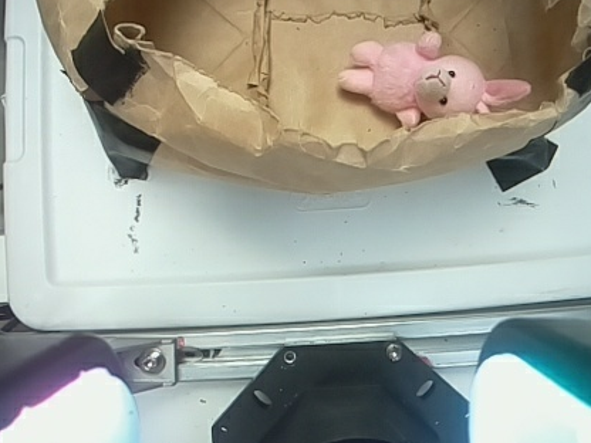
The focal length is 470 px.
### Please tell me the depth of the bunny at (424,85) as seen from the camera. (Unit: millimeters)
Roughly 251 mm.

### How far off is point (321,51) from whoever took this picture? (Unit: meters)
Looks like 0.295 m.

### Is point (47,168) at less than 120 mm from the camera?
No

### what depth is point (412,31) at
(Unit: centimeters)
About 29.5 cm.

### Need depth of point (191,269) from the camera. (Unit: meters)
Approximately 0.289 m.

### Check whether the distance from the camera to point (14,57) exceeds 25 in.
No

